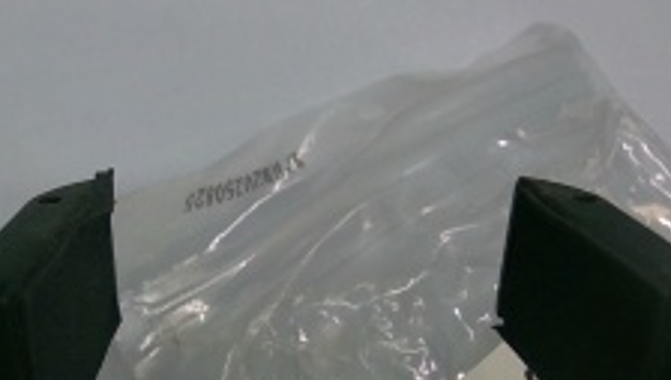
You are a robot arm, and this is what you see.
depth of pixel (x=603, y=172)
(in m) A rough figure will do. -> 0.23 m
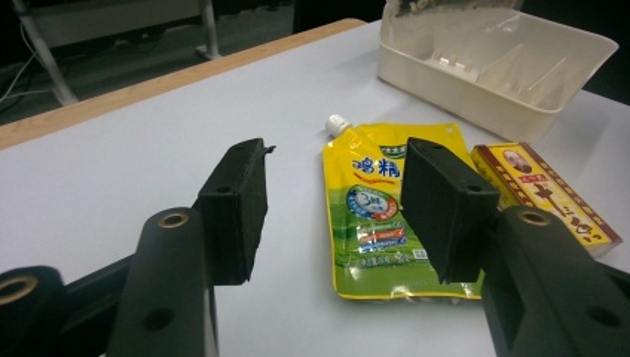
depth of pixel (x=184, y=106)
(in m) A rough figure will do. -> 0.37 m
